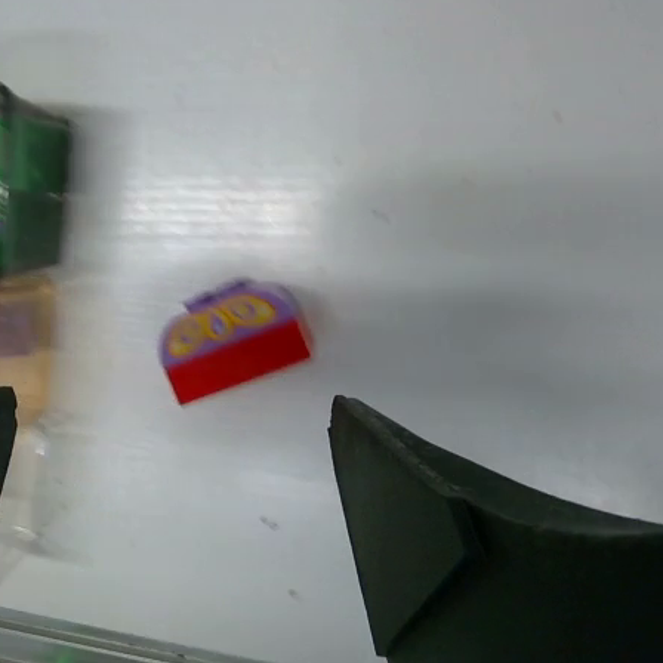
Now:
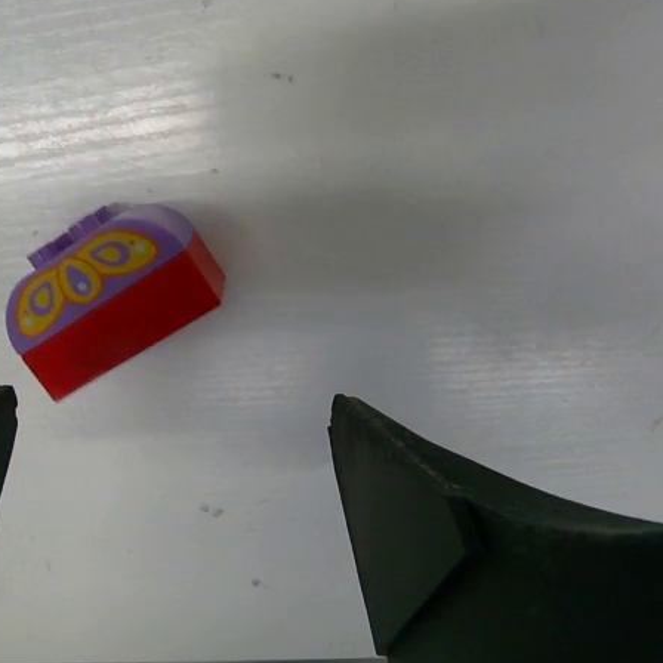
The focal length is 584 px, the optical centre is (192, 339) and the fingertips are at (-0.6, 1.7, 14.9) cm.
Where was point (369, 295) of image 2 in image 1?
[418, 374]
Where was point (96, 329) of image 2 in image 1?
[221, 360]
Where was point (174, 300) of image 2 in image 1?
[279, 348]
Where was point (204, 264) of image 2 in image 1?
[304, 328]
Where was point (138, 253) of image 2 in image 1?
[261, 312]
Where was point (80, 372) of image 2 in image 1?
[203, 388]
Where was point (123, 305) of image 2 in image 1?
[243, 346]
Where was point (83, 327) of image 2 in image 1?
[212, 357]
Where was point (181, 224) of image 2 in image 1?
[292, 299]
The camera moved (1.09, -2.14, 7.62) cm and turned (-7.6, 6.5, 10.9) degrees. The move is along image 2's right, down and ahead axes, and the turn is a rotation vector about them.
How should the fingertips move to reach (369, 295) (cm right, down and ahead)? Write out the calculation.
Match in image 1: (418, 374)
Lens distortion: small
With the camera's turn undone = (418, 374) rotated by (7.6, -6.5, -10.9) degrees = (341, 261)
Disparity in y = 261 - 295 = -34 px
Pixels from centre = 261 - 339 = -78 px
Depth = (focal length * move down - pixels from centre * move ahead) / disparity = (584 * (-2.14) - (-78) * 7.62) / (-34) = (-1249.76 - (-594.36)) / (-34) = -655.4 / (-34) = 19.3 cm
Right of the camera = (x - centre x) * depth / focal length = (369 - 192) * 19.3 / 584 = 5.8 cm
Down from the camera = (y - centre y) * depth / focal length = (295 - 339) * 19.3 / 584 = -1.5 cm
From the fingertips = (right, down, depth) - fingertips = (5.8, -1.5, 19.3) - (-0.6, 1.7, 14.9) = (6.4, -3.2, 4.4) cm
Is that point where the fingertips would close? no
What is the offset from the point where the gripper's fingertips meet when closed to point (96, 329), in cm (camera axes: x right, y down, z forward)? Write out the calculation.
Match in image 1: (221, 360)
Lens distortion: small
With the camera's turn undone = (221, 360) rotated by (7.6, -6.5, -10.9) degrees = (151, 283)
Disparity in x = 151 - 96 = 55 px
Pixels from centre = 151 - 192 = -41 px
Depth = (focal length * move right - pixels from centre * move ahead) / disparity = (584 * 1.09 - (-41) * 7.62) / 55 = (636.56 - (-312.42)) / 55 = 948.98 / 55 = 17.3 cm
Right of the camera = (x - centre x) * depth / focal length = (96 - 192) * 17.3 / 584 = -2.8 cm
Down from the camera = (y - centre y) * depth / focal length = (329 - 339) * 17.3 / 584 = -0.3 cm
From the fingertips = (right, down, depth) - fingertips = (-2.8, -0.3, 17.3) - (-0.6, 1.7, 14.9) = (-2.2, -2.0, 2.4) cm
Is that point where the fingertips would close? no
